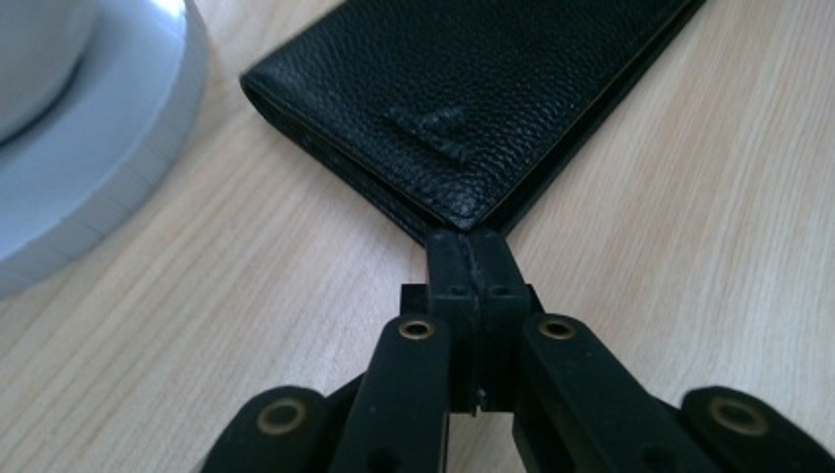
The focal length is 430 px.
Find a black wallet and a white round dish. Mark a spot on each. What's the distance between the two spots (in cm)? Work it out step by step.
Black wallet: at (444, 97), depth: about 13.3 cm
White round dish: at (85, 162), depth: about 12.4 cm
Offset across the image: about 10.7 cm
Depth offset = 13.3 - 12.4 = 0.9 cm
Straight-line distance = sqrt(offset across the image^2 + depth offset^2) = sqrt(10.7^2 + 0.9^2) = 10.7 cm
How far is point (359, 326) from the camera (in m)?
0.121
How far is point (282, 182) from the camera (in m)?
0.137
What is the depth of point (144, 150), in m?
0.129
